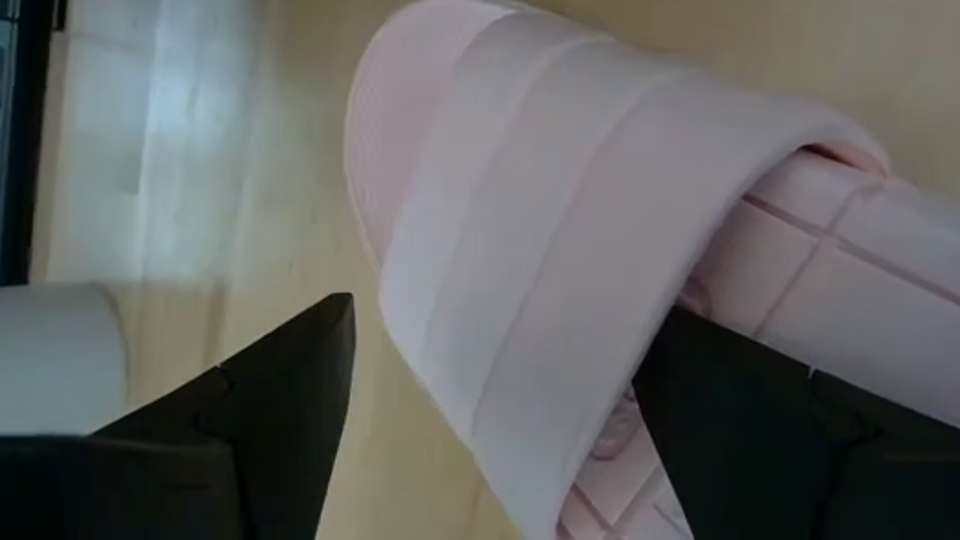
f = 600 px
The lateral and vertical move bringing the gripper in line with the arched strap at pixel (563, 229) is 1.4 cm to the right and 1.9 cm up.
